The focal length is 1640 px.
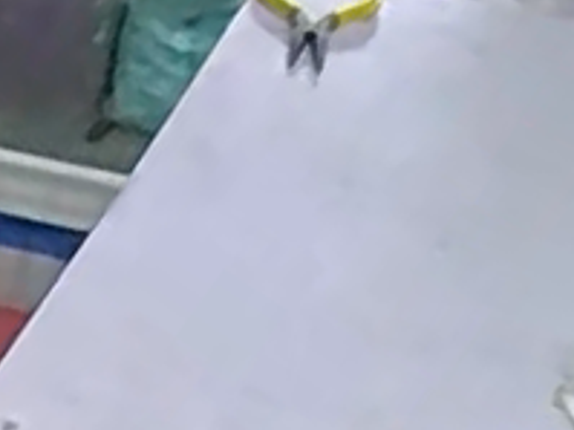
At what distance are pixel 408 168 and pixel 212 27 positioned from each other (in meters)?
1.613

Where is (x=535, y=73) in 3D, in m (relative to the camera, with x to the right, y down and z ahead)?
(0.115, -0.066, 0.769)

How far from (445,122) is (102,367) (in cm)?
26.8

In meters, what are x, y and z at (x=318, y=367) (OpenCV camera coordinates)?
(0.010, 0.047, 0.508)

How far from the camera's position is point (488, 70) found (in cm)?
76.7

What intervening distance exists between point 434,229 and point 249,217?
72mm

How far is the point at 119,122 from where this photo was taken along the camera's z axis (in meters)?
2.279

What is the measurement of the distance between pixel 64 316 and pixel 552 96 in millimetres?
318

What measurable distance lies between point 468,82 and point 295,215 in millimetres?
184

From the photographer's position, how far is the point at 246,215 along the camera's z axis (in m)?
0.594

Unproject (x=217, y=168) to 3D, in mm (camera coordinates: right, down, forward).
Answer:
(-27, -18, 646)

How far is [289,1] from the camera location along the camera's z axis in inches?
32.59

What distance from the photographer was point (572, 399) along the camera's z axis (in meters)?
0.515

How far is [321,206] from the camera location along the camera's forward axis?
61.5 centimetres

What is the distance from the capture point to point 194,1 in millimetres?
2283

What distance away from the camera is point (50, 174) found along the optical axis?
1.199 meters

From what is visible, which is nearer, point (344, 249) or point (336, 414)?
point (336, 414)

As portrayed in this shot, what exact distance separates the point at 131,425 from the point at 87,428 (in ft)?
0.044

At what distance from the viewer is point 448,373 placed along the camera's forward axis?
518 millimetres
